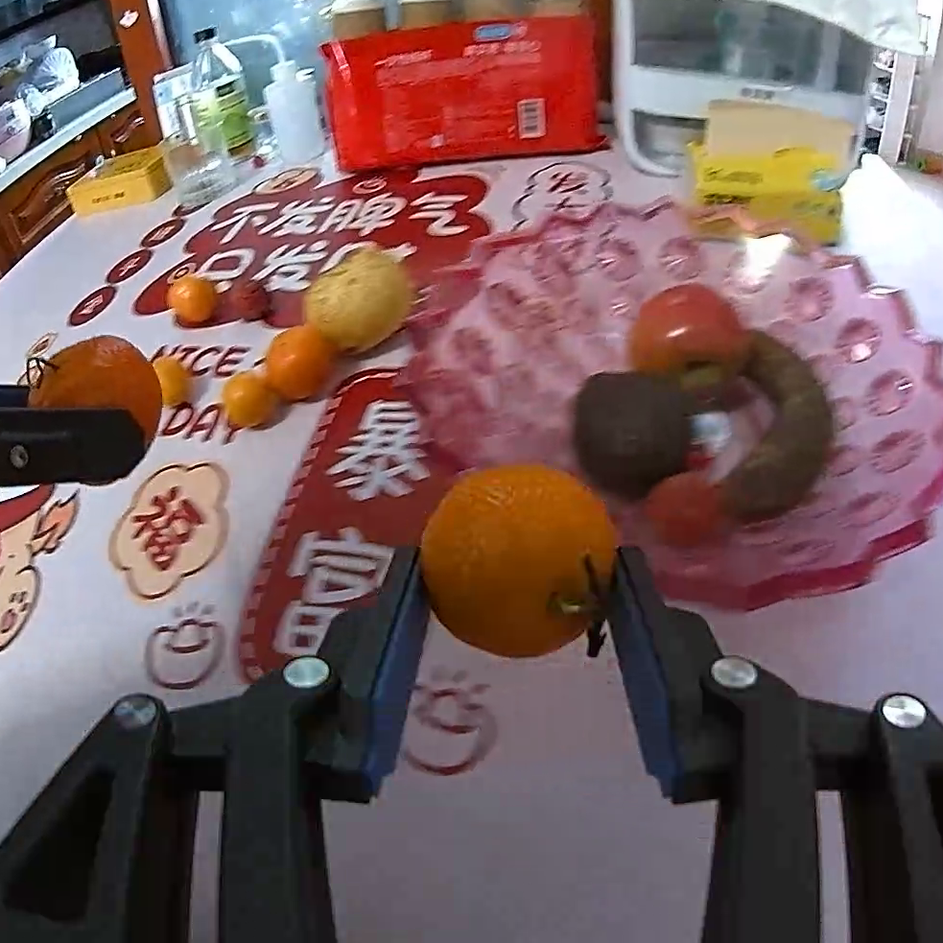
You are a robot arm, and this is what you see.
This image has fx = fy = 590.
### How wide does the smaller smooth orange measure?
3.3 centimetres

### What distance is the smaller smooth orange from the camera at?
10.0 centimetres

